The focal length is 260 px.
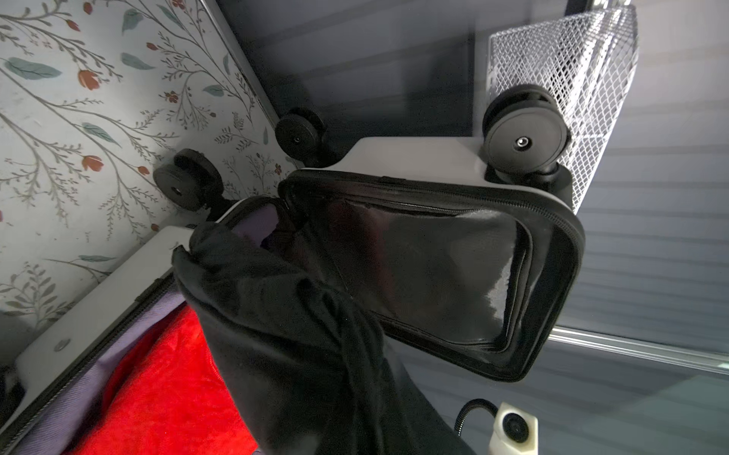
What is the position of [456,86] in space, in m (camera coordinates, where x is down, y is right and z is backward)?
(-0.189, 0.132, -0.364)

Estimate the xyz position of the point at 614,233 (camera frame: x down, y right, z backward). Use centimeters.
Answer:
(0.9, 44.7, -45.5)

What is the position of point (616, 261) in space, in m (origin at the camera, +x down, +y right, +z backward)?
(0.062, 0.496, -0.501)

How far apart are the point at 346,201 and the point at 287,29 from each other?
0.27 metres

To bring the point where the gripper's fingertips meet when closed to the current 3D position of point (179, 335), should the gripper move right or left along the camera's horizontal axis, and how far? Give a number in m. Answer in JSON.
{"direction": "left", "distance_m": 0.172}

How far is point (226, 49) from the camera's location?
1.225 feet

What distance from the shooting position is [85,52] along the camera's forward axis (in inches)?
9.52

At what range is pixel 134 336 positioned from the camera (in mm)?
209

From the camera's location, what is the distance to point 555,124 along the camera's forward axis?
0.19 meters

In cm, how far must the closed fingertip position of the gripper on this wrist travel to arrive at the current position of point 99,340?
21.4

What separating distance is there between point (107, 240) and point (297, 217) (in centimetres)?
19.7

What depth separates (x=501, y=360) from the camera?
41.3 centimetres

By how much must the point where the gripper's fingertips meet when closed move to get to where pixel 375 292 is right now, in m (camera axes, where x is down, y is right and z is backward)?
(0.056, 0.020, -0.362)

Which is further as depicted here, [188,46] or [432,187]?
[188,46]

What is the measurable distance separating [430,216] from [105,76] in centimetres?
35.4

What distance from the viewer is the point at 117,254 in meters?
0.27

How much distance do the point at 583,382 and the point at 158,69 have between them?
105.4cm

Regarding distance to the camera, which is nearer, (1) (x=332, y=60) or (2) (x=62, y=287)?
(2) (x=62, y=287)

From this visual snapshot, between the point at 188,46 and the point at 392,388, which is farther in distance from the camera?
the point at 188,46

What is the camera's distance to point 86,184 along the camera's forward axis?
0.809 ft

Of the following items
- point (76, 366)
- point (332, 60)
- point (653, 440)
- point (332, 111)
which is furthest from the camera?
point (653, 440)

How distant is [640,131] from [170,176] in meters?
0.57

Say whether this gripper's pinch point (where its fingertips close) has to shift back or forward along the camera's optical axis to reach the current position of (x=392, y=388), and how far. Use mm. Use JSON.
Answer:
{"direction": "back", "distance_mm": 18}

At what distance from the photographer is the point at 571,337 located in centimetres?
72.3

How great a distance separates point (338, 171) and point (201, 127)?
0.722 ft

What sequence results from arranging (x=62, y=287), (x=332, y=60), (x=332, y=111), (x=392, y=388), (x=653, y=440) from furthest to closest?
(x=653, y=440)
(x=332, y=111)
(x=332, y=60)
(x=62, y=287)
(x=392, y=388)

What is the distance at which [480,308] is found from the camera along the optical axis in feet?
1.15
